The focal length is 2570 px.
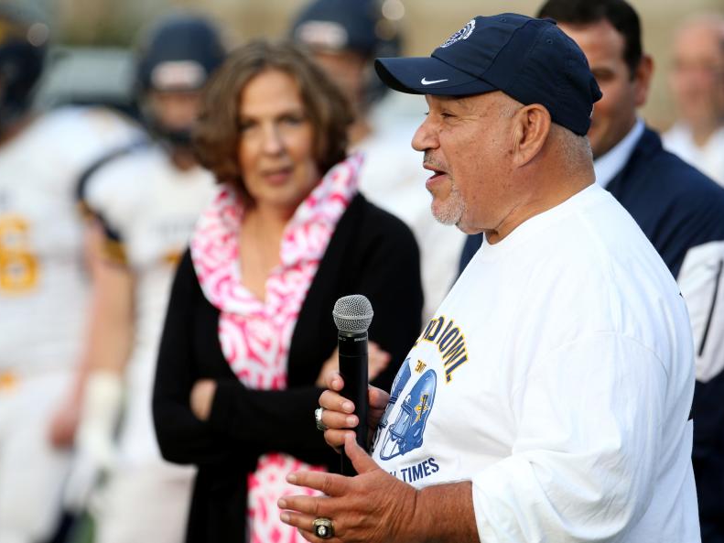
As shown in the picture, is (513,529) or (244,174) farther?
(244,174)

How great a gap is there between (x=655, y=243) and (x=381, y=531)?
2.22 meters

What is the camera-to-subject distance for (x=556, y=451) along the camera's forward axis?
166 inches

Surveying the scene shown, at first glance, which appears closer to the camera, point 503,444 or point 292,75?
point 503,444

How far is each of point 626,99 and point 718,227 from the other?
0.58 meters

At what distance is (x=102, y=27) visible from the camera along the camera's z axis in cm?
3110

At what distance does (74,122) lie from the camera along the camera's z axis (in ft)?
41.0

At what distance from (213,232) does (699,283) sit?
161 centimetres

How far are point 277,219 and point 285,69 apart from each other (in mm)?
489

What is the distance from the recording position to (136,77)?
42.3ft

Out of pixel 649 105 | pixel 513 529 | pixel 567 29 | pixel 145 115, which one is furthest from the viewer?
pixel 649 105

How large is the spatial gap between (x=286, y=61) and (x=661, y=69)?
828 inches

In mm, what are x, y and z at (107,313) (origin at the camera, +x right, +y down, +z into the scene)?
(-1113, 184, 11251)

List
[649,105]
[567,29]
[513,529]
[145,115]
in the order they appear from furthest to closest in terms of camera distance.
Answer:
[649,105], [145,115], [567,29], [513,529]

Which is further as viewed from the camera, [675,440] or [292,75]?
[292,75]

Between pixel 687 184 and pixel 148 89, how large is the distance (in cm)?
642

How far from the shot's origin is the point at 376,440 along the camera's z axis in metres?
5.26

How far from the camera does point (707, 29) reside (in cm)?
1465

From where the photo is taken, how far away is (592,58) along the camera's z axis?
681 cm

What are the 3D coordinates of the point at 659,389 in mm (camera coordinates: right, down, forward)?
(502, 199, 4332)

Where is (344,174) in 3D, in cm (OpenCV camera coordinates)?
(-5, -28, 738)

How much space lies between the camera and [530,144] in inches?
188

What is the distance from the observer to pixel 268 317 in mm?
7014
